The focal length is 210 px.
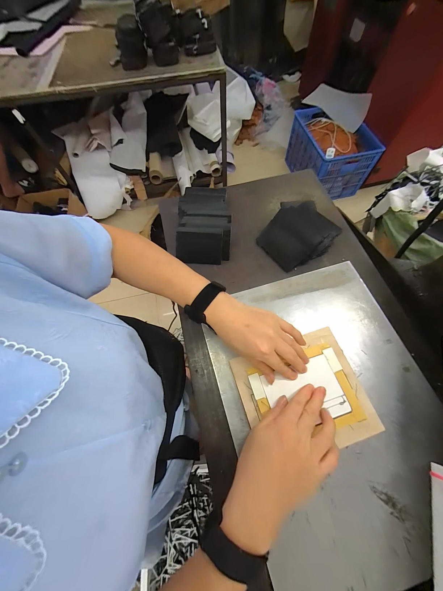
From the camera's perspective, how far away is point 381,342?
368 mm

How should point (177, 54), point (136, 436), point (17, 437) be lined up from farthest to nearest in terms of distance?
point (177, 54) → point (136, 436) → point (17, 437)

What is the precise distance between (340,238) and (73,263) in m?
0.507

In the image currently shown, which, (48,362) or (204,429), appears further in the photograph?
(204,429)

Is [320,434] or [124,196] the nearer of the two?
[320,434]

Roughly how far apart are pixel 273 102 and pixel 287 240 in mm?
2514

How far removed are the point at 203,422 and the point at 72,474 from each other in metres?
0.213

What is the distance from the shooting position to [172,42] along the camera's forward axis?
108.5 cm

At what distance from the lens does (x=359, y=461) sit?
0.302 metres

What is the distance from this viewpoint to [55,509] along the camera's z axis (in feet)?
0.502

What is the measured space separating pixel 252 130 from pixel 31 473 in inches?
105.05

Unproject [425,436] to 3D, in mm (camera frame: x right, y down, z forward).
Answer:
(296, 205, 311)

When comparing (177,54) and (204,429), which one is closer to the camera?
(204,429)

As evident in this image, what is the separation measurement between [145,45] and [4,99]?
29.60 inches

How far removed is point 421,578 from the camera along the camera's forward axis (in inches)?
9.96

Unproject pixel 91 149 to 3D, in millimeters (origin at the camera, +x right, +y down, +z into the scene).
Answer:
(-902, -1010, 1481)

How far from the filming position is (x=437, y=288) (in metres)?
0.455

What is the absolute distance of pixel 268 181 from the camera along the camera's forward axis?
1.851 ft

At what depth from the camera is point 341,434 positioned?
0.300m

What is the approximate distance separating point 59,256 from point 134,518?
26.5cm

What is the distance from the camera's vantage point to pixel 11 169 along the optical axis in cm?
139.2

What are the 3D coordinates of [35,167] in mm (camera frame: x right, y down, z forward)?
(-1281, -880, 1474)

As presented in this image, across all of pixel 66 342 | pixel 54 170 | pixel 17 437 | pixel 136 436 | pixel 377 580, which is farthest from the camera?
pixel 54 170
